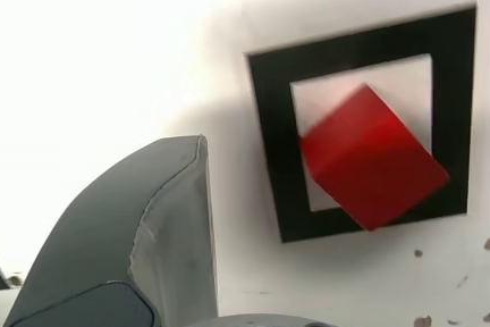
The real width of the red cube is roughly 3.9 centimetres.
